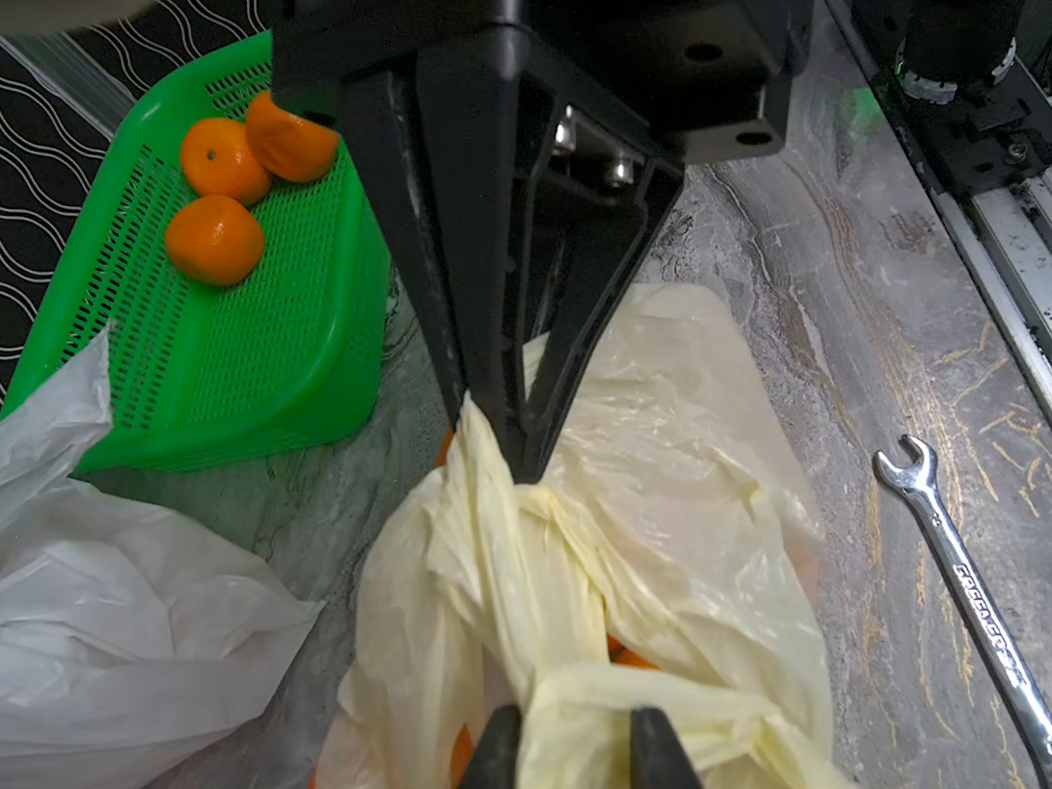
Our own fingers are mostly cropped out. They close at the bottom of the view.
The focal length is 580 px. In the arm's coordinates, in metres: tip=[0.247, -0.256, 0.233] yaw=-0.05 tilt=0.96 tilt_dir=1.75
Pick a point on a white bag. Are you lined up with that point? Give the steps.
White bag: at (17, 647)
Where the gripper would land if lowered straight down: (588, 745)
Offset right in the picture ~ -0.280 m
Offset up in the picture ~ 0.030 m
Picture right, in the arm's axes = (cos(yaw), sin(yaw)) = (cos(-0.05), sin(-0.05)) = (0.999, -0.050)
Picture up, in the arm's axes = (-sin(yaw), cos(yaw)) = (0.050, 0.999)
Move = offset right * picture right + offset up * picture up = -0.280 * (0.999, -0.050) + 0.030 * (0.050, 0.999) = (-0.278, 0.044) m
New position = tip + move = (0.247, -0.256) + (-0.278, 0.044) = (-0.031, -0.212) m
Distance to move = sqrt((-0.278)**2 + 0.044**2) = 0.281 m
Lined up (within 0.02 m)? 0.281 >= 0.02, so no
